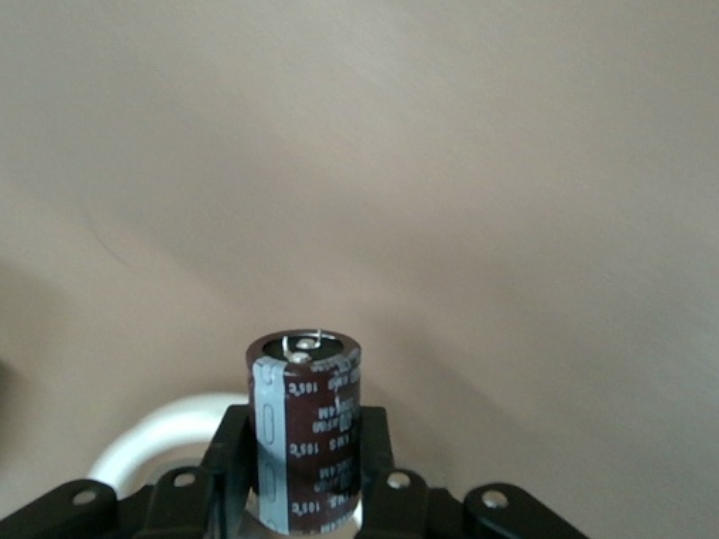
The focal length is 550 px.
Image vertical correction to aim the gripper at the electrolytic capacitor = up
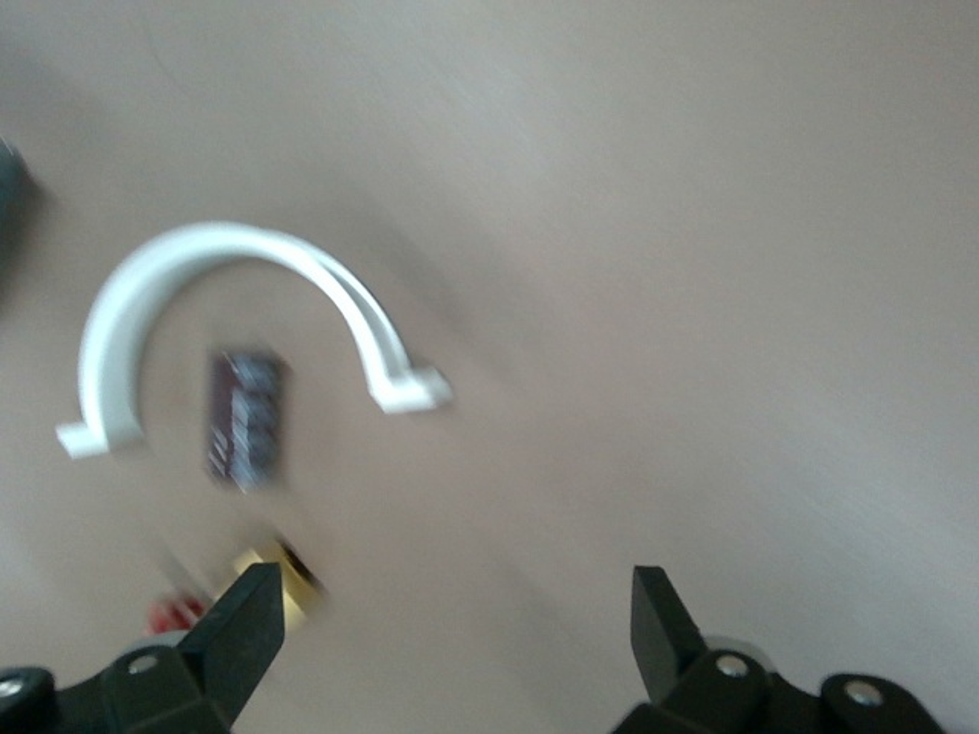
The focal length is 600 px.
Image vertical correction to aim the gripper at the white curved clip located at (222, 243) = up
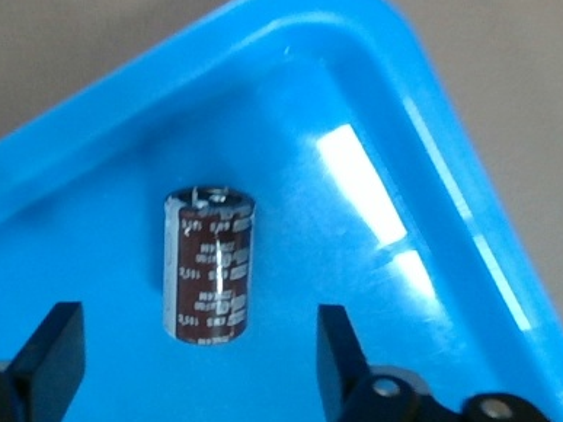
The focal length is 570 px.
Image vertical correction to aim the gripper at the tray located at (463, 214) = up
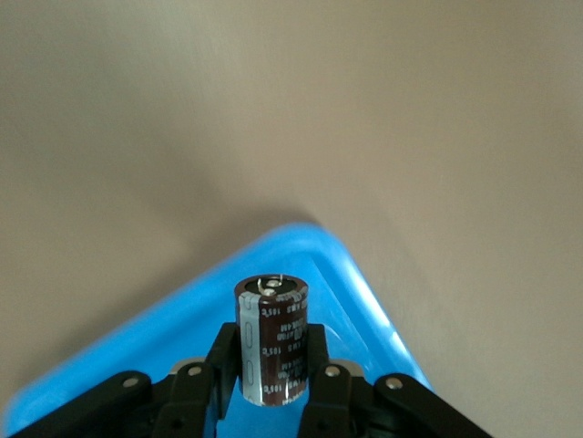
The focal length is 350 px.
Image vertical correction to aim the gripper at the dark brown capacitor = up
